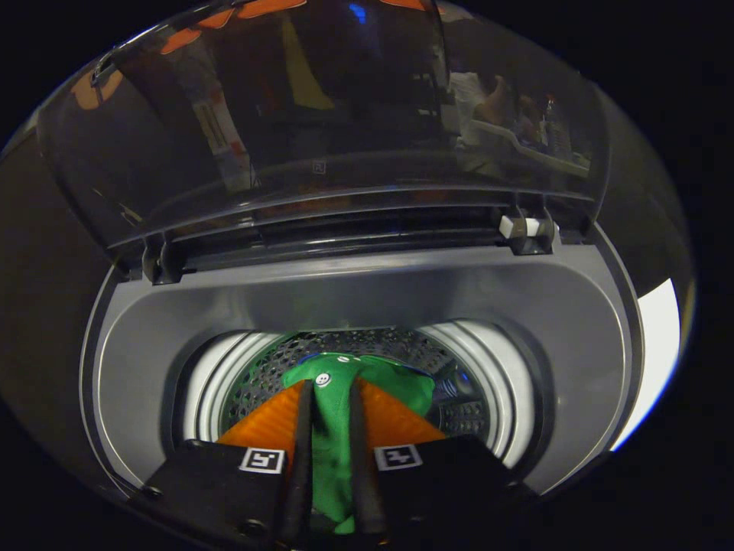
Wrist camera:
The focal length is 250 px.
Check whether the distance from the camera to the point at 407,428 is below 0.04 metres.
no

Check whether the distance from the camera to the point at 253,458 is below 0.02 metres.
no

Check whether the distance from the camera to the point at 300,467 is below 0.12 metres.
yes

Check whether the distance from the camera to the point at 395,458 is below 0.028 metres.
no

Check whether the distance from the camera to the point at 294,434 is below 0.15 metres.
yes

Check whether the distance from the camera to the point at 360,394 is below 0.048 metres.
no

Based on this photo, what's the distance between the point at 294,434 and the point at 395,458?
0.044 metres

